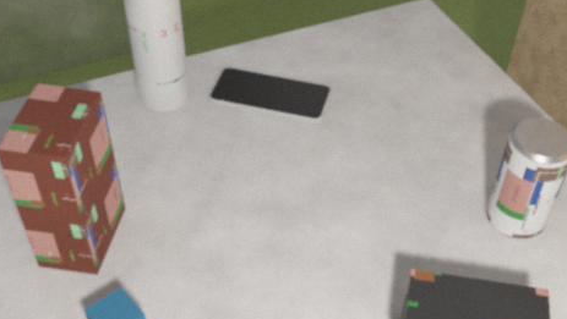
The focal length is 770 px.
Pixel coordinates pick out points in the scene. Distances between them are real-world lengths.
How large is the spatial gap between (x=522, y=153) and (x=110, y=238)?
16.61 inches

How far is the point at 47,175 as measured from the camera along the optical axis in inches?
26.66

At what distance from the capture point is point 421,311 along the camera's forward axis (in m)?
0.65

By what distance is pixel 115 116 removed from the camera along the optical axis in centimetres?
94.1

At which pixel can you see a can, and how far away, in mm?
[529, 177], 743 mm

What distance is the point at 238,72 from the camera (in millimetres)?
993

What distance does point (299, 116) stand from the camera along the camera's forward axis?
93.5 centimetres

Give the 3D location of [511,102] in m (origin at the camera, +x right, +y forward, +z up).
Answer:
(0.292, 0.974, 0.074)

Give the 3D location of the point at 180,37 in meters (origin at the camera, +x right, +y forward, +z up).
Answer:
(-0.116, 0.900, 0.139)

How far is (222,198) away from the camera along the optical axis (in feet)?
2.78

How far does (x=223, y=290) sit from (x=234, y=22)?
6.164 feet

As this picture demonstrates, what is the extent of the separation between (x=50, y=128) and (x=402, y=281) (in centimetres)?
36.3

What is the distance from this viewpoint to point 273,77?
987 mm

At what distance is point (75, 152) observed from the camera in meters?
0.68
